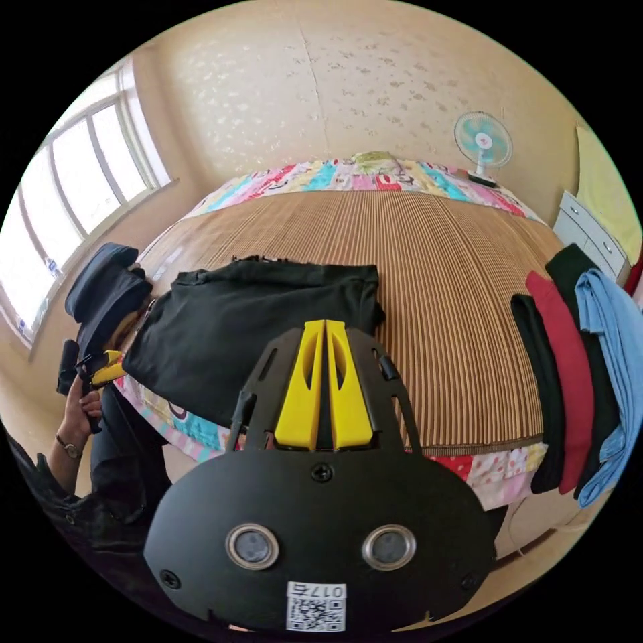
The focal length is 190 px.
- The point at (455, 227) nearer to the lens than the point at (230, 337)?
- no
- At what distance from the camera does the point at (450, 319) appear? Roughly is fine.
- 286 millimetres
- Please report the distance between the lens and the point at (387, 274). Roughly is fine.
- 367 millimetres
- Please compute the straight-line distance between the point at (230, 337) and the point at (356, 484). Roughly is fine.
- 328 millimetres
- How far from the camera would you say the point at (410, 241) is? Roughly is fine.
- 428 millimetres
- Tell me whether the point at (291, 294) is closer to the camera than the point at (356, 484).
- no
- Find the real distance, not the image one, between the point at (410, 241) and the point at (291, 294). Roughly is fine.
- 343 millimetres
